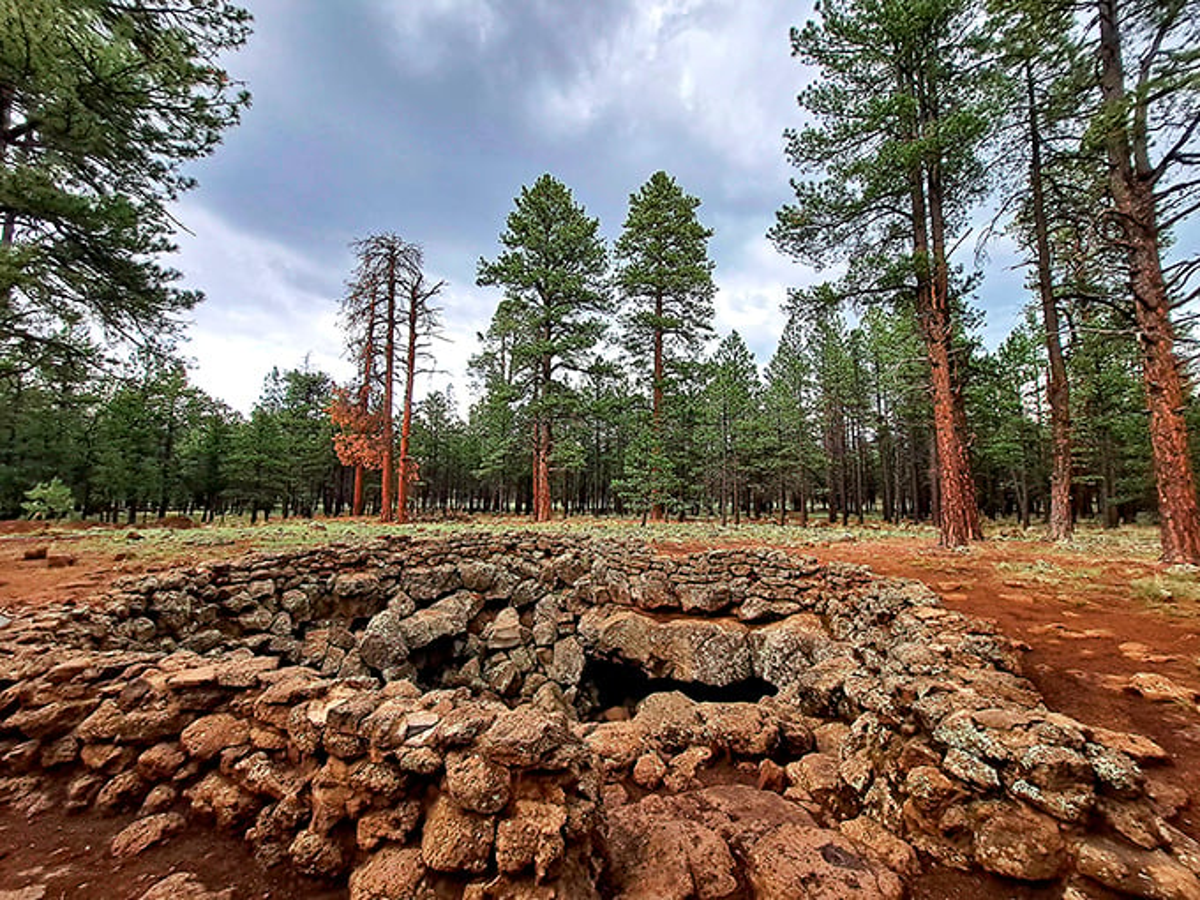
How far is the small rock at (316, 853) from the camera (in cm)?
216.4
